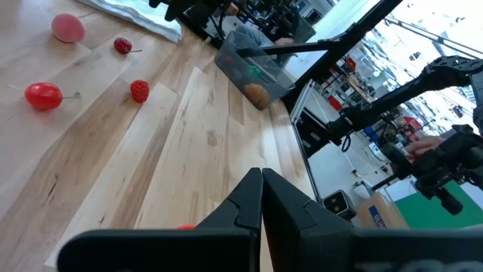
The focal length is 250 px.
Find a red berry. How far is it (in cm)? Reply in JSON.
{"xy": [139, 86], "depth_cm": 30.9}
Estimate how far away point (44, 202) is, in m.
0.17
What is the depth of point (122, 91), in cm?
30.6
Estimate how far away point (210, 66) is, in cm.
57.6
